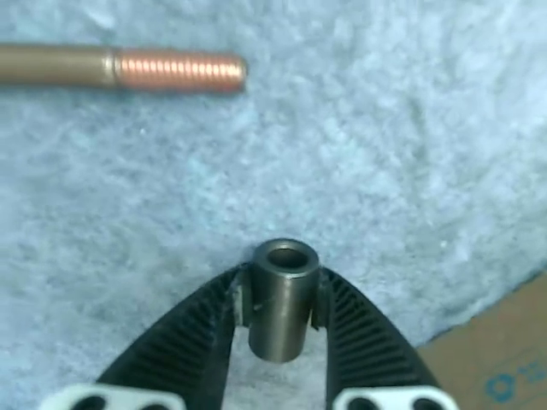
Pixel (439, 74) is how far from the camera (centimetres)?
8.7 cm

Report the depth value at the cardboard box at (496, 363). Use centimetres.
10.6 cm

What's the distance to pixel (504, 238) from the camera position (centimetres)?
10.6 cm

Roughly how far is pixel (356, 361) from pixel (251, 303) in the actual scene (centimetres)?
3.6 cm

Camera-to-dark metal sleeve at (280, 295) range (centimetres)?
10.3 cm

